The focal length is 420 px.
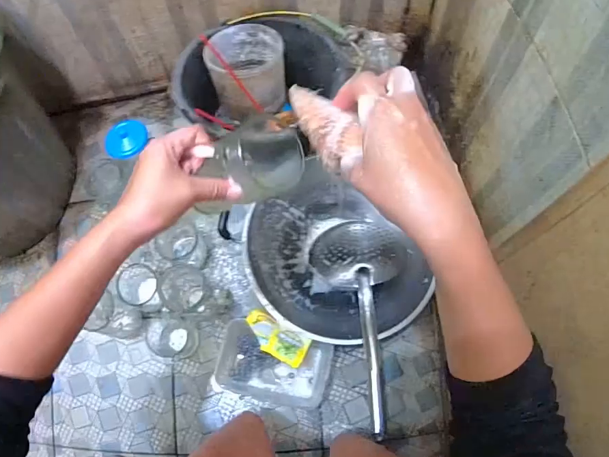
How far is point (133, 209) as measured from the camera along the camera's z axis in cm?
31.5

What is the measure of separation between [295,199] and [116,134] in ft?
1.14

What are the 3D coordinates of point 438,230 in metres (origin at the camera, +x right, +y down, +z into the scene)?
(0.081, 0.001, 0.246)

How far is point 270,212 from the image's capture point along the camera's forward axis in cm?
71.9

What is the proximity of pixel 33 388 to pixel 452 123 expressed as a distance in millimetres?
788

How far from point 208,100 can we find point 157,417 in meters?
0.63

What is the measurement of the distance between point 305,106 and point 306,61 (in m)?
0.62

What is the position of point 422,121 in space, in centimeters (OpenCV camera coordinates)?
(7.9, -6.9, 26.3)

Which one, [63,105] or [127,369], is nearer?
[127,369]

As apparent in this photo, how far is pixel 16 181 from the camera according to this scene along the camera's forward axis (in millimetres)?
571

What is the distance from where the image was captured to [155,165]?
0.33 metres

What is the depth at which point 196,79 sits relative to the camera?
2.635 ft

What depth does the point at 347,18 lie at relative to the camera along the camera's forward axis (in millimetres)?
753

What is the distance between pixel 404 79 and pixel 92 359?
0.70 meters

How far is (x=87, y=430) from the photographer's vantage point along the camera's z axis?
2.062ft

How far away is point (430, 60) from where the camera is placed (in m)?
0.81

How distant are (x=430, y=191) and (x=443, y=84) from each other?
622mm

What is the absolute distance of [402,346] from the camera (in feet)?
2.29

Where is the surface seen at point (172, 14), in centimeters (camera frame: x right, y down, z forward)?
(-22.9, -39.9, 67.9)
